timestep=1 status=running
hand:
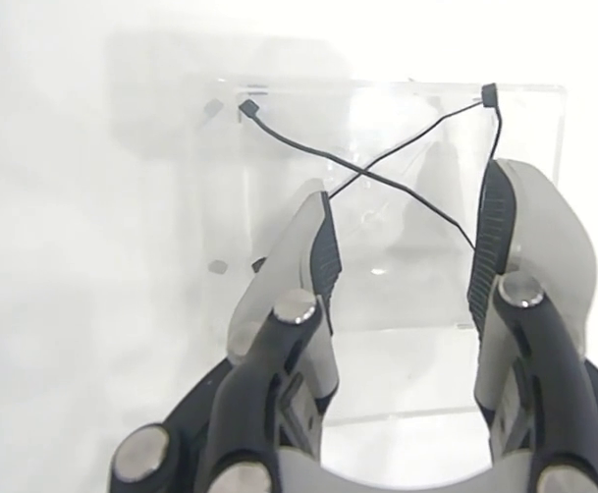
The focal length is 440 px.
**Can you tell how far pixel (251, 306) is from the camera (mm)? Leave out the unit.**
98

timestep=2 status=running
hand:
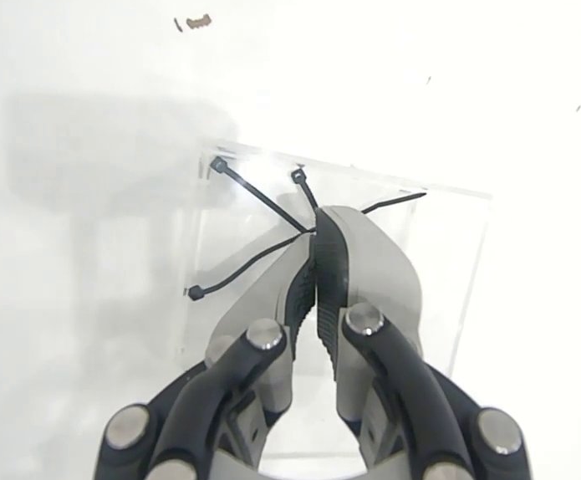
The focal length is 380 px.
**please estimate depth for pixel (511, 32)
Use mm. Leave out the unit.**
147

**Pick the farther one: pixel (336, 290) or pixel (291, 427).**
pixel (291, 427)

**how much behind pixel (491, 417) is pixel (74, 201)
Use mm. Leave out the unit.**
65

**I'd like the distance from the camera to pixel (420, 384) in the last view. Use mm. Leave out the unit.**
72

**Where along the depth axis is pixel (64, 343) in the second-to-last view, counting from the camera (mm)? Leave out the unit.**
178

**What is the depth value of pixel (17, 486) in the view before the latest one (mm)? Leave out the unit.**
198

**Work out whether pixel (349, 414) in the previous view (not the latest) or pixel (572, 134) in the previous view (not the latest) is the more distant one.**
pixel (349, 414) in the previous view (not the latest)

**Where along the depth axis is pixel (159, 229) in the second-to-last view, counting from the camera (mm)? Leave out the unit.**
161

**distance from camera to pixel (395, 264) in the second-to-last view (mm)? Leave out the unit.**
158

